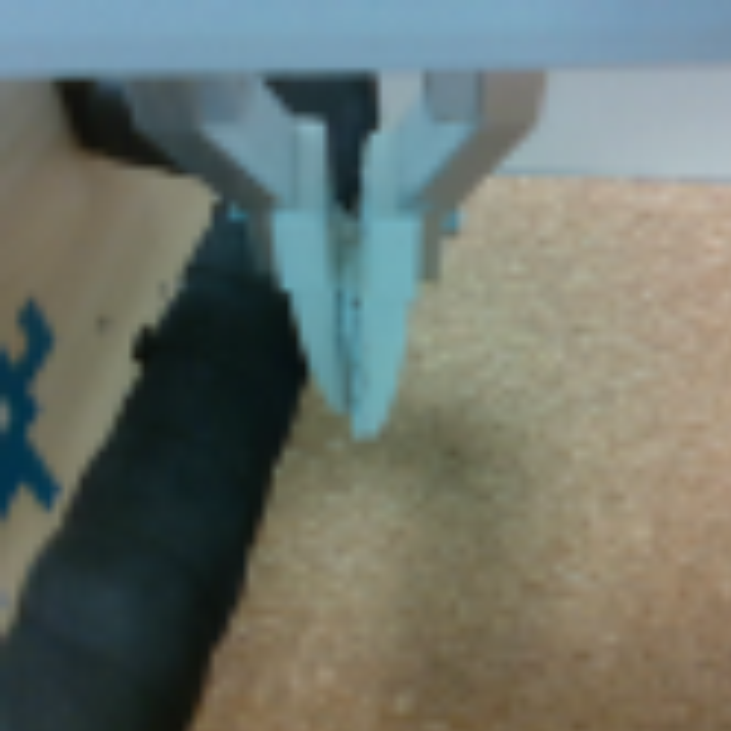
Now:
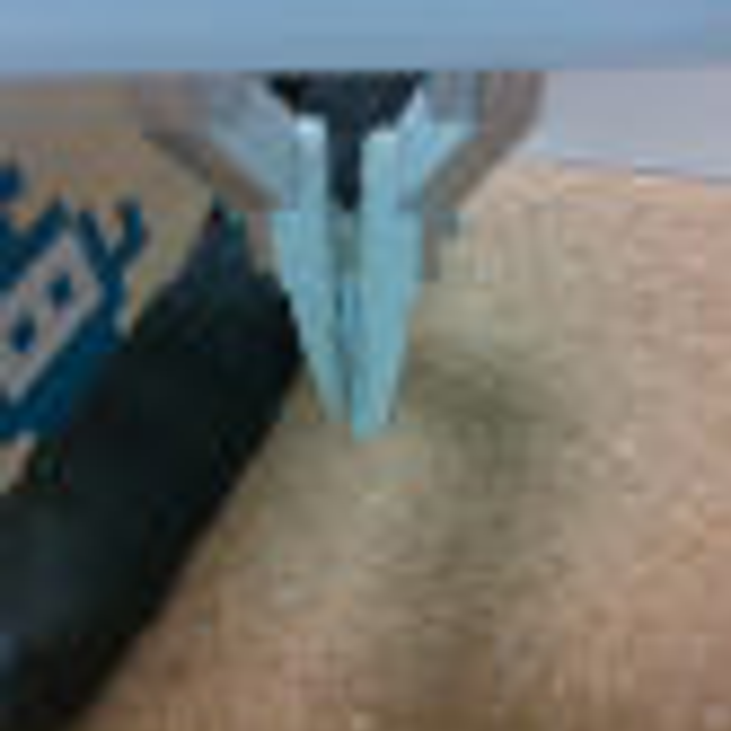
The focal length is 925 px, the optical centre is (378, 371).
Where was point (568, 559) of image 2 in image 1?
[276, 566]
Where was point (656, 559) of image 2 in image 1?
[358, 555]
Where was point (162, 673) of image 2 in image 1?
out of view
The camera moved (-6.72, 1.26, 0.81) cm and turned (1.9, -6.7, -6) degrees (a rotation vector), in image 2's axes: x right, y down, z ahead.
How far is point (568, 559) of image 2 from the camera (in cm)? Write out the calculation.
In image 1: (276, 566)
Lens distortion: small
With the camera's turn undone = (276, 566) rotated by (-1.9, 6.7, 6) degrees = (363, 591)
Parallax in x = 363 - 568 = -205 px
Pixels from centre = 363 - 378 = -15 px
Depth = (focal length · move right - pixels from centre · move ahead) / parallax = (925 · (-6.72) - (-15) · 0.81) / (-205) = (-6216 - (-12.15)) / (-205) = -6203.85 / (-205) = 30.3 cm
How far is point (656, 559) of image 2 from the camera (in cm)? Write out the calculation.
In image 1: (358, 555)
Lens distortion: small
With the camera's turn undone = (358, 555) rotated by (-1.9, 6.7, 6) degrees = (445, 590)
Parallax in x = 445 - 656 = -211 px
Pixels from centre = 445 - 378 = 67 px
Depth = (focal length · move right - pixels from centre · move ahead) / parallax = (925 · (-6.72) - 67 · 0.81) / (-211) = (-6216 - 54.27) / (-211) = -6270.27 / (-211) = 29.7 cm
